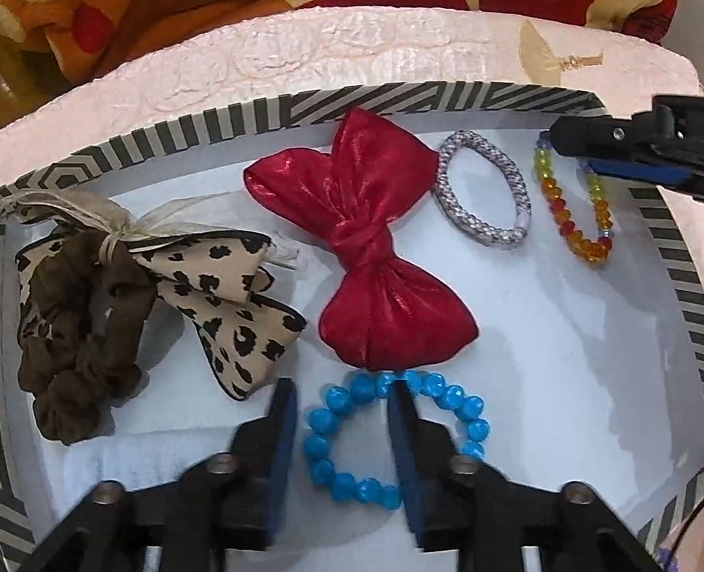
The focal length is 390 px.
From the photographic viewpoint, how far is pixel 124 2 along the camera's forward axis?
130 mm

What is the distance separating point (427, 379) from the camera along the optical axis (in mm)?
140

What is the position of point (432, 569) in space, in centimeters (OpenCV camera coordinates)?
(3.3, 11.0, 12.1)

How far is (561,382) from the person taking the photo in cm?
15.3

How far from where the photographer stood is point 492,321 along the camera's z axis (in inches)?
6.20

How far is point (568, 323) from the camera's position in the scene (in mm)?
163

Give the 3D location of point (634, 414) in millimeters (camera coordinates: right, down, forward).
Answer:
(145, 63, 152)

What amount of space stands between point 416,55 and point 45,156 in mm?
207

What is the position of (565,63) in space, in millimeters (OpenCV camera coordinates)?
(163, -170, 227)

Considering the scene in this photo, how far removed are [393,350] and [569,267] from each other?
0.11m

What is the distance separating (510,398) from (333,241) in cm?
9.6

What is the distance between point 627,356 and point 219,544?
0.645 feet

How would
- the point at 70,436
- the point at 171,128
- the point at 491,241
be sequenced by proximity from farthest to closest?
1. the point at 491,241
2. the point at 171,128
3. the point at 70,436

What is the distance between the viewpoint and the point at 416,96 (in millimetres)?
157

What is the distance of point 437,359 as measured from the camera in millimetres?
142

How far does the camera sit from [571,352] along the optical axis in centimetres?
15.8

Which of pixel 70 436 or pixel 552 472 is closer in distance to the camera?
pixel 70 436

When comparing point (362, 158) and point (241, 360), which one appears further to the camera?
point (362, 158)

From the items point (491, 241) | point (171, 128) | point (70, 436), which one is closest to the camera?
point (70, 436)

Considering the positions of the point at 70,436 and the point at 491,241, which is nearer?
the point at 70,436

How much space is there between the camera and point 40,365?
0.349 feet

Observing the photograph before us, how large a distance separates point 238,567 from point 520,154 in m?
0.24

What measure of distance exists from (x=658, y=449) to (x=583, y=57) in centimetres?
28.5
